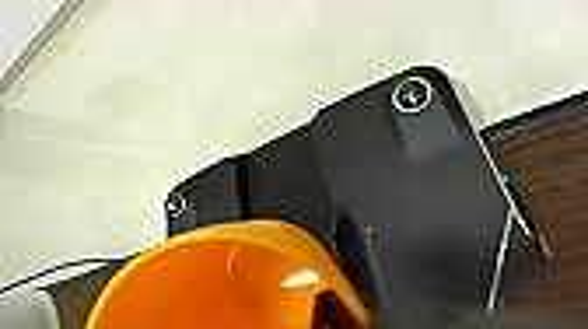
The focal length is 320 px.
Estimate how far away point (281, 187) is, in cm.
62.2
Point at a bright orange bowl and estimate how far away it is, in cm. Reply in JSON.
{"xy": [229, 281], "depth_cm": 16.0}
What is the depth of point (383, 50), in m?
0.743
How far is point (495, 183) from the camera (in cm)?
38.8
